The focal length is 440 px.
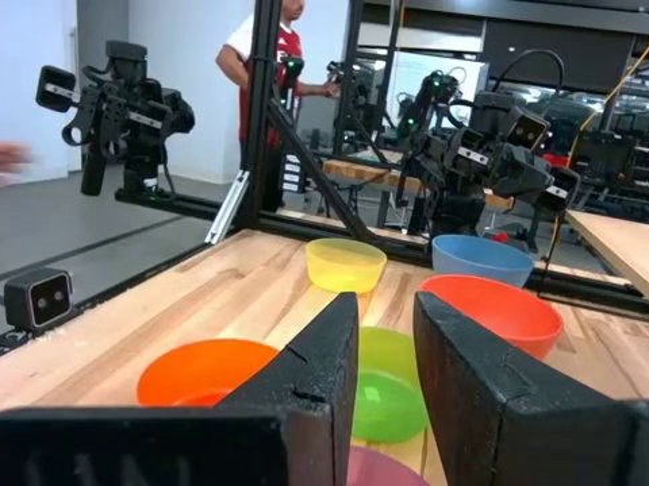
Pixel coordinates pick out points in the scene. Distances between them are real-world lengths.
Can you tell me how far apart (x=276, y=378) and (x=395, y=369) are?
0.386m

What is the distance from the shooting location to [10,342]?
16.02 inches

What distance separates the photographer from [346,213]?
30.36 inches

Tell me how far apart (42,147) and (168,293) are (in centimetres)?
384.3

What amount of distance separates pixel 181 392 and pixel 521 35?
12.571 feet

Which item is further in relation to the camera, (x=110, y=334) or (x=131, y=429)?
(x=110, y=334)

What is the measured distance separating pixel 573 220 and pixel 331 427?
62.9cm

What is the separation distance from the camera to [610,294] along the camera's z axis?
2.242 ft

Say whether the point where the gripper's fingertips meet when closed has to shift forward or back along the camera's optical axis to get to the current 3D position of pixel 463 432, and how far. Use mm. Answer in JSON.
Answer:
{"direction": "back", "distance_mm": 34}

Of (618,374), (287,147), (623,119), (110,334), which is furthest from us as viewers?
(623,119)

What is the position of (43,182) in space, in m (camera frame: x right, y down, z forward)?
(-2.389, -0.515, 3.894)

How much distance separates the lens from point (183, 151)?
13.431 ft

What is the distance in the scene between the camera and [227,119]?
3.911 meters

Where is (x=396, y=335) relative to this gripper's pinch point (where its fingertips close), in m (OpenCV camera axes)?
(0.055, 0.074, 0.330)

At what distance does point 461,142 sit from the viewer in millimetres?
554

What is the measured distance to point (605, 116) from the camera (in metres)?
3.330

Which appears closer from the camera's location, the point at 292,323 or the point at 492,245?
the point at 292,323

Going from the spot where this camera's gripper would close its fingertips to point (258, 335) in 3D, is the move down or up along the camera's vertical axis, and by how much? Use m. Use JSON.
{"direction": "down", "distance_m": 0.080}

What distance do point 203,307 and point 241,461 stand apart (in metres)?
0.508

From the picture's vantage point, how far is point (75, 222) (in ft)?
10.123

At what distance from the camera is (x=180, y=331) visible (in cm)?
46.4

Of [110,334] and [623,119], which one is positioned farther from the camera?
[623,119]

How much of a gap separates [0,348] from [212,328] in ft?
0.595

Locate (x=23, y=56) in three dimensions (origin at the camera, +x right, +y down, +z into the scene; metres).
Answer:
(-2.186, -1.365, 3.323)

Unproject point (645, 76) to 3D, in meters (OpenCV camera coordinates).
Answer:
(2.458, -1.279, 3.195)

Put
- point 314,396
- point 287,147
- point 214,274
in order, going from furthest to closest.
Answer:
point 287,147, point 214,274, point 314,396

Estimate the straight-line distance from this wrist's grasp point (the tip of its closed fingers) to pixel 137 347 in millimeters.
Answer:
383
